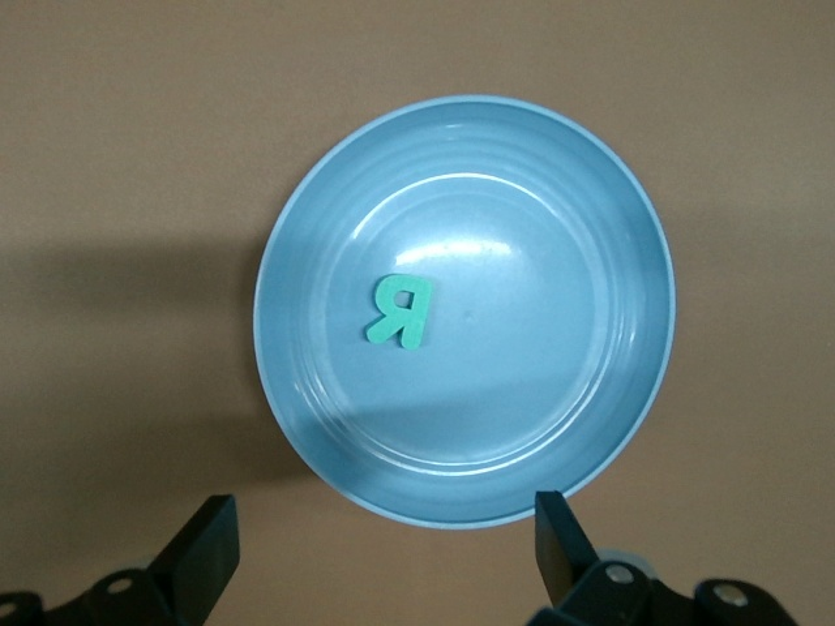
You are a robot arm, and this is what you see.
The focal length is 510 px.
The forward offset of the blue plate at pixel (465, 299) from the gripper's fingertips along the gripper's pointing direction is 0.088 m.
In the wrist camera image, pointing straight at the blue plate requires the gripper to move up.
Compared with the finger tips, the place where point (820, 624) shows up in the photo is lower.
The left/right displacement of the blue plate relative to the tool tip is 0.033 m right.
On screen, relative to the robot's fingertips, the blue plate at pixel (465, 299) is higher.
